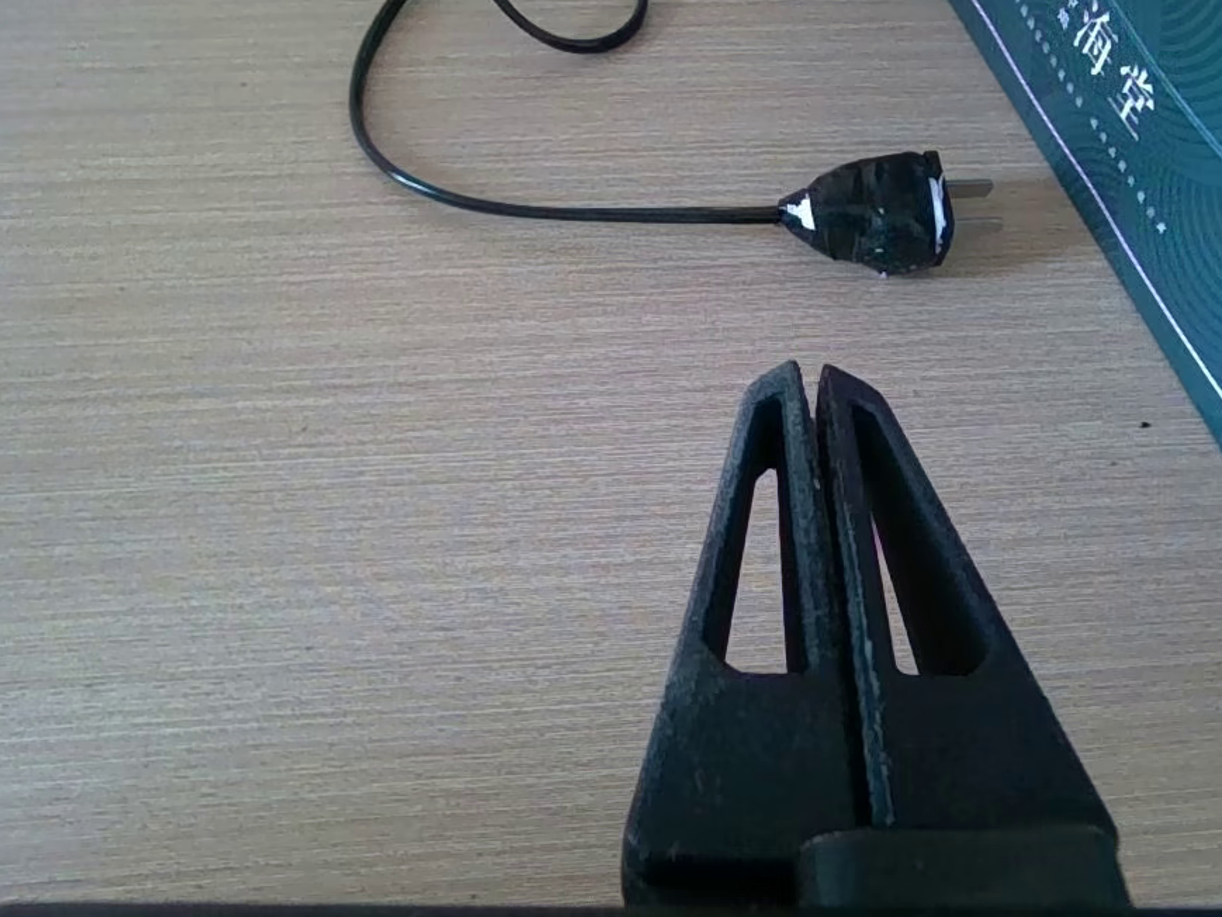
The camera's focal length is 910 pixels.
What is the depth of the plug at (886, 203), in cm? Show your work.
Actual size ~ 2.9 cm
Edges: (878, 158), (899, 273)
Size in pixels = sqrt((899 - 878)**2 + (273 - 158)**2) = 117 px
Depth = focal length * actual size / size in pixels = 910 * 2.9 / 117 = 22.6 cm
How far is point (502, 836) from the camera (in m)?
0.18
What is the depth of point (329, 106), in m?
0.26
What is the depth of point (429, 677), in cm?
19.6
